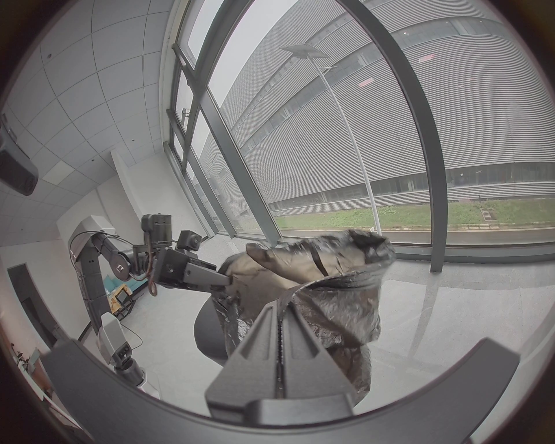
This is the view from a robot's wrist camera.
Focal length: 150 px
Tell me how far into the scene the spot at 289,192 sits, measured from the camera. 47.2 inches
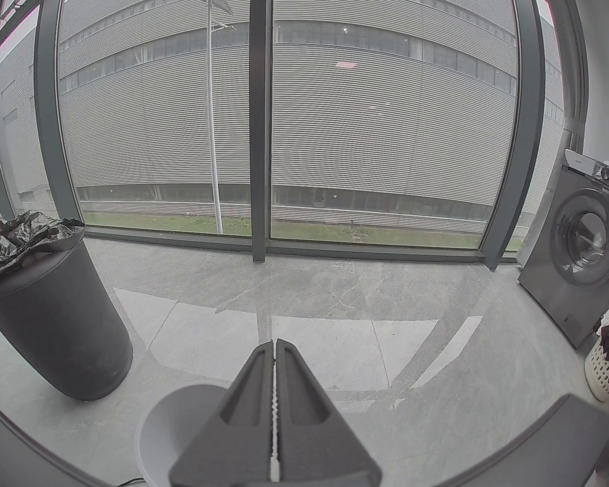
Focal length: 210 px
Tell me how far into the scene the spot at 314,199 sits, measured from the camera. 18.4 inches
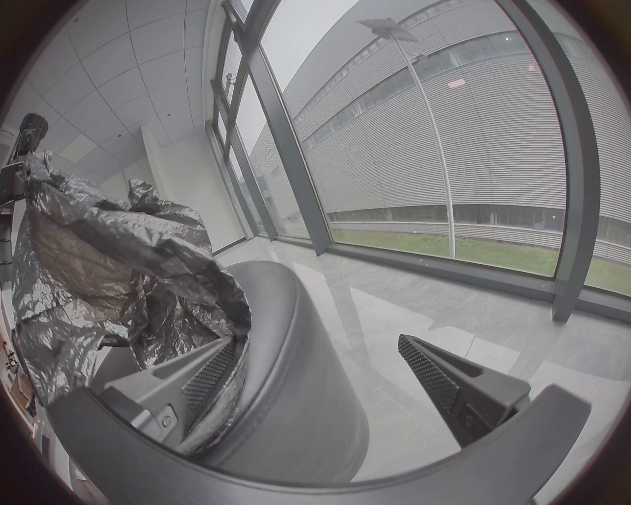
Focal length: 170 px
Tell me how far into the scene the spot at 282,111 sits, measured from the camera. 38.9 inches
